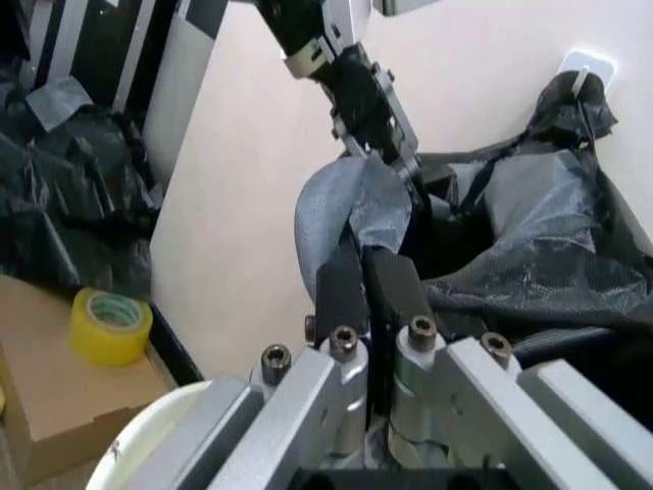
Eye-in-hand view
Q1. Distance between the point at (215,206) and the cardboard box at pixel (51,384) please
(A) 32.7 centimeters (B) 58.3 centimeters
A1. (A) 32.7 centimeters

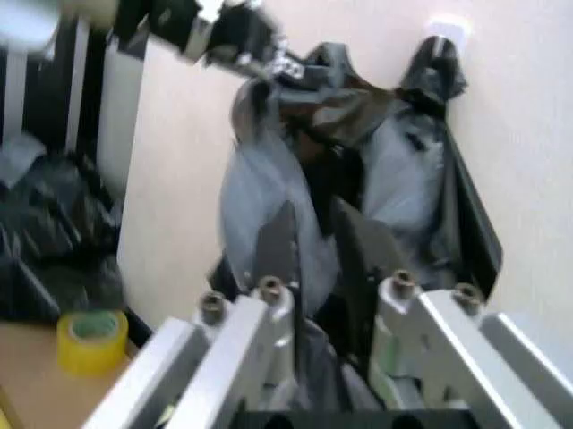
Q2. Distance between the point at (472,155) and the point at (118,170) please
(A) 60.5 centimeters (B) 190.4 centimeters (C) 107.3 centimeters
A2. (C) 107.3 centimeters

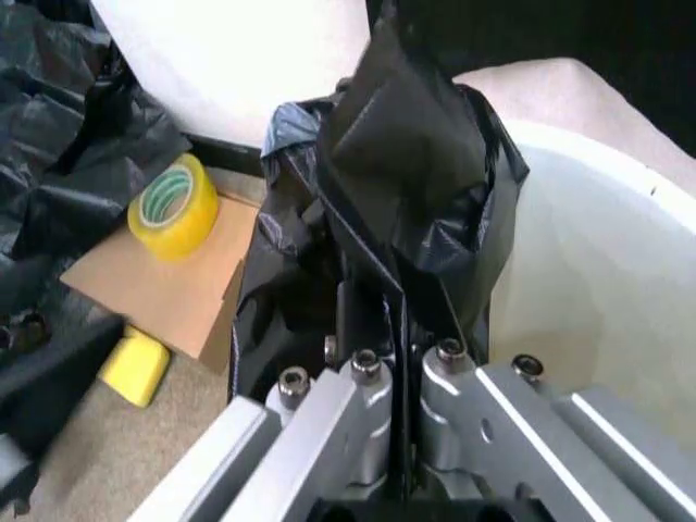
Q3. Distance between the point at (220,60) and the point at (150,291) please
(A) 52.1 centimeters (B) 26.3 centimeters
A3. (B) 26.3 centimeters

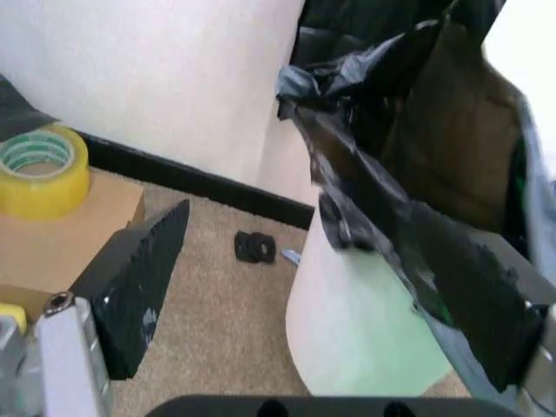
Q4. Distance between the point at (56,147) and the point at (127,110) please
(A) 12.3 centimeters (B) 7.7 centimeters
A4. (A) 12.3 centimeters

